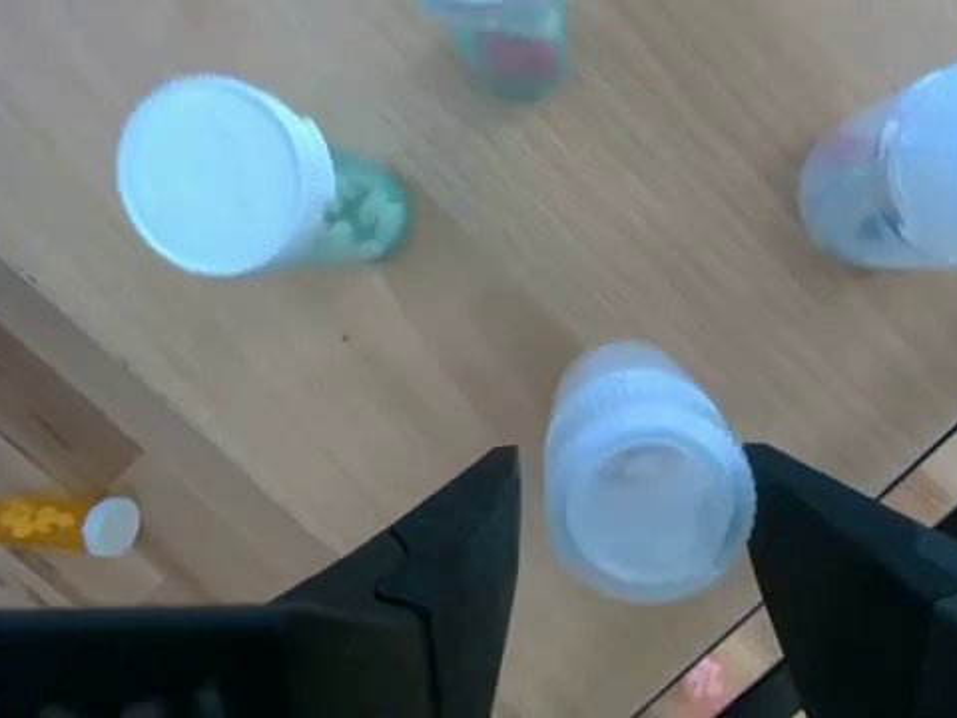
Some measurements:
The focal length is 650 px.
Would the robot find the white cap at 228,172 too wide for its fingers, which open to 0.6 inches?
yes
The camera is staying still. Which way should the white cap at 228,172 move so it's centred from side to side in the photo?
right
